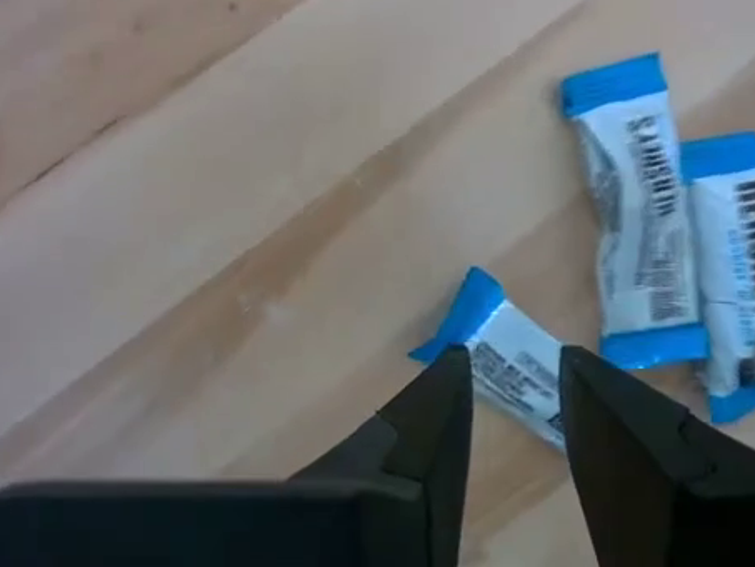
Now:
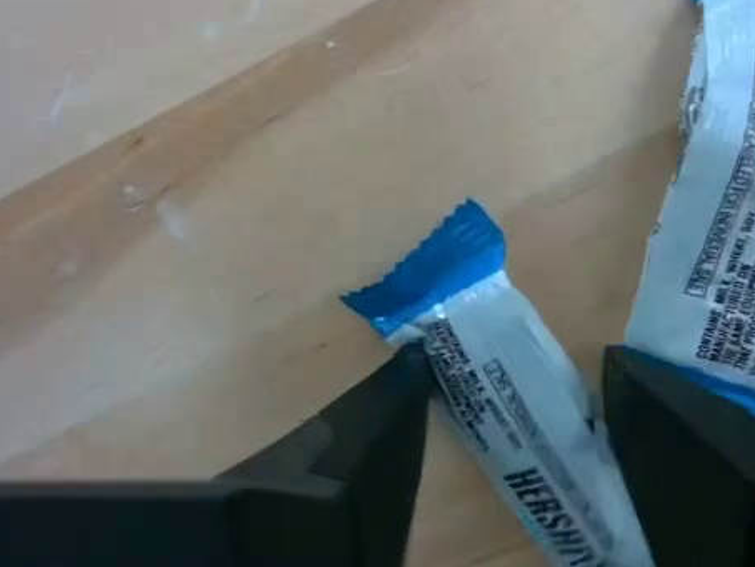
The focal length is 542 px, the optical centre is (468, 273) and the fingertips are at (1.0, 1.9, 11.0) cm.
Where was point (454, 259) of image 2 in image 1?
[475, 304]
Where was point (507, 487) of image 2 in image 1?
[548, 427]
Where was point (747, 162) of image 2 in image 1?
[643, 205]
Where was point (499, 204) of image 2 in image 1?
[488, 260]
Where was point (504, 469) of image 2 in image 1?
[546, 416]
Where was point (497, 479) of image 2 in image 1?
[540, 425]
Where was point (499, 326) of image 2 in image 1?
[516, 332]
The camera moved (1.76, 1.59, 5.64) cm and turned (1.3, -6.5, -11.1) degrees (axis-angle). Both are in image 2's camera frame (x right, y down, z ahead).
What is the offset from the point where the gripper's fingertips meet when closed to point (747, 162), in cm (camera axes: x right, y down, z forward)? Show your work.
In image 1: (643, 205)
Lens distortion: small
With the camera's turn undone = (643, 205) rotated by (-1.3, 6.5, 11.1) degrees = (722, 257)
Shift in y = 257 - 162 = 95 px
Pixels from centre = 257 - 273 = -16 px
Depth = (focal length * move down - pixels from centre * move ahead) / shift = (542 * 1.59 - (-16) * 5.64) / 95 = (861.78 - (-90.24)) / 95 = 952.02 / 95 = 10.0 cm
Right of the camera = (x - centre x) * depth / focal length = (747 - 468) * 10.0 / 542 = 5.1 cm
Down from the camera = (y - centre y) * depth / focal length = (162 - 273) * 10.0 / 542 = -2.0 cm
Offset = (right, down, depth) - fingertips = (5.1, -2.0, 10.0) - (1.0, 1.9, 11.0) = (4.1, -3.9, -1.0) cm
Between the fingers? no
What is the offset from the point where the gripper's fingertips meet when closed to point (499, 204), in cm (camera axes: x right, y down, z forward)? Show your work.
In image 1: (488, 260)
Lens distortion: small
With the camera's turn undone = (488, 260) rotated by (-1.3, 6.5, 11.1) degrees = (551, 282)
Shift in y = 282 - 204 = 78 px
Pixels from centre = 282 - 273 = 9 px
Depth = (focal length * move down - pixels from centre * move ahead) / shift = (542 * 1.59 - 9 * 5.64) / 78 = (861.78 - 50.76) / 78 = 811.02 / 78 = 10.4 cm
Right of the camera = (x - centre x) * depth / focal length = (499 - 468) * 10.4 / 542 = 0.6 cm
Down from the camera = (y - centre y) * depth / focal length = (204 - 273) * 10.4 / 542 = -1.3 cm
Offset = (right, down, depth) - fingertips = (0.6, -1.3, 10.4) - (1.0, 1.9, 11.0) = (-0.4, -3.2, -0.6) cm
Between the fingers? no
